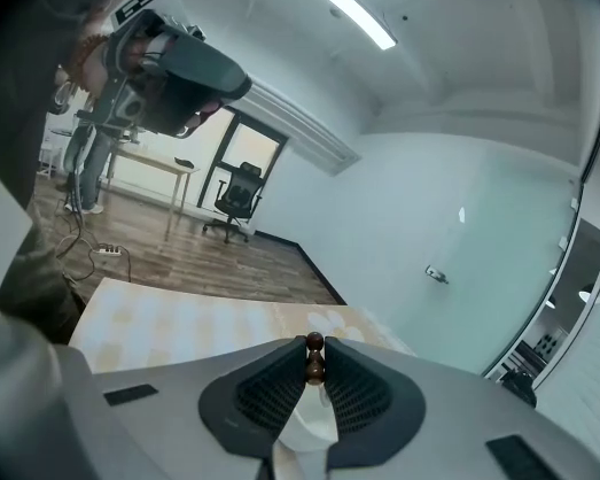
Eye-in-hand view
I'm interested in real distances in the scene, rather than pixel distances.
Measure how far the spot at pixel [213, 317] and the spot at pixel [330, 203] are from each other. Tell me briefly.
About 2.87 meters.
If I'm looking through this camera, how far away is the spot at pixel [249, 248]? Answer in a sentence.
It's roughly 2.62 meters from the lens.
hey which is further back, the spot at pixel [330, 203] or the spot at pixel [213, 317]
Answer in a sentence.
The spot at pixel [330, 203] is more distant.
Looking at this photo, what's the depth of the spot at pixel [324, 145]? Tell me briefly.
Roughly 2.77 meters.
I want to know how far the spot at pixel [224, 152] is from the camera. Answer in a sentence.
That's 2.66 meters.
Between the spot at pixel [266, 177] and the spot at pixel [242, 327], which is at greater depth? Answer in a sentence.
My answer is the spot at pixel [266, 177].
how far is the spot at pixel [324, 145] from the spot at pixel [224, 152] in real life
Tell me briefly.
Looks like 1.67 meters.
